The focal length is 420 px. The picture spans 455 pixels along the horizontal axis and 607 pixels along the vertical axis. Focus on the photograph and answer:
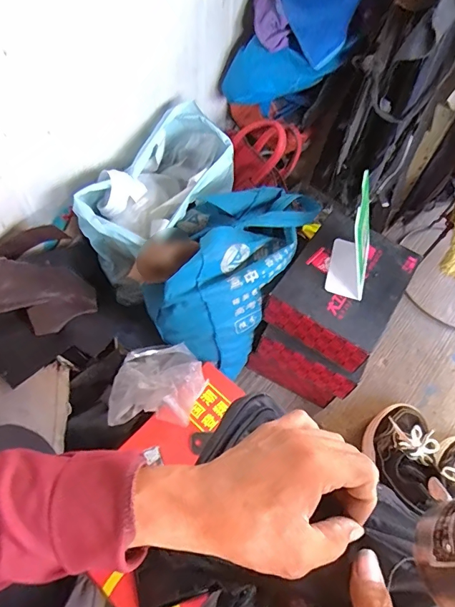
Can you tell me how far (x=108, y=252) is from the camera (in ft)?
2.383

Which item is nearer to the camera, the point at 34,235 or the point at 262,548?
the point at 262,548

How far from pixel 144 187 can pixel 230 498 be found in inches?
21.05

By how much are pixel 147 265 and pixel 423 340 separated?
59.3cm

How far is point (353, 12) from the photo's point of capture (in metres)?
0.593

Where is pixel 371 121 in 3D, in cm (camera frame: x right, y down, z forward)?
(22.7, -28.7, 66.5)

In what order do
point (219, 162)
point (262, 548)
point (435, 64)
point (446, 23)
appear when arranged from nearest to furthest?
point (262, 548)
point (446, 23)
point (435, 64)
point (219, 162)

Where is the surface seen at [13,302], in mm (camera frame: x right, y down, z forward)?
(-295, -1, 581)

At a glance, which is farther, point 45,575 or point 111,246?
point 111,246

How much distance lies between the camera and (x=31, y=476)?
27.6 centimetres

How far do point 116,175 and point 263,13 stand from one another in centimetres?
34.8

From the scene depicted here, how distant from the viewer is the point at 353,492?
0.947 ft

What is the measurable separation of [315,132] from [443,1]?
0.390 m

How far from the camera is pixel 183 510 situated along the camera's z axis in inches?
10.34

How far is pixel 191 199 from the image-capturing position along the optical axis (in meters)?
0.669

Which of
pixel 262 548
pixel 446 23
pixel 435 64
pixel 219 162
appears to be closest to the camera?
pixel 262 548

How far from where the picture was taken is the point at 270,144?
861mm

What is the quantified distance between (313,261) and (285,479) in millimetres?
445

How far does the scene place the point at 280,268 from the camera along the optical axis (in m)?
0.641

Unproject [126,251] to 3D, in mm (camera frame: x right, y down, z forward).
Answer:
(-175, -90, 729)

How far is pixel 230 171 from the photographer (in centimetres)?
72.2

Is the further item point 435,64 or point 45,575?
point 435,64

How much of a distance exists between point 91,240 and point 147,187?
128 mm
